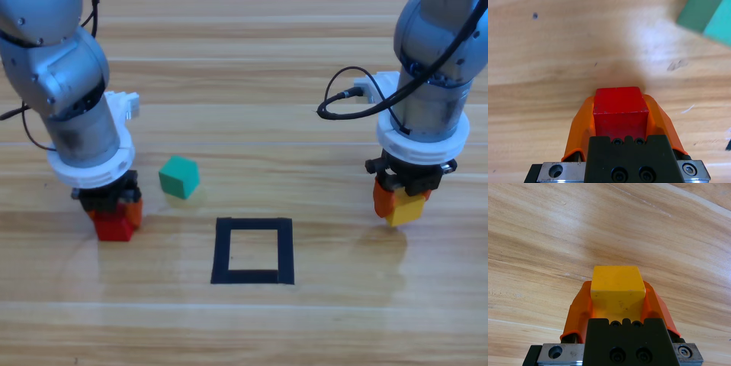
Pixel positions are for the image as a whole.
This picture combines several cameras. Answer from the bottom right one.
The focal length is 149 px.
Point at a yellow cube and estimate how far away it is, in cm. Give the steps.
Location: (618, 288)
Edge pixels: (590, 294), (645, 292)
Apparent span = sqrt((645 - 590)^2 + (294 - 292)^2) = 55 px
Physical span ≈ 4.1 cm
Distance from the camera = focal length * physical span / apparent span = 149 * 4.1 / 55 = 11.1 cm
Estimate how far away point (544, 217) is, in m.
0.14
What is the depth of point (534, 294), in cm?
18.4
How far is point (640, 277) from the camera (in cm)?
12.3
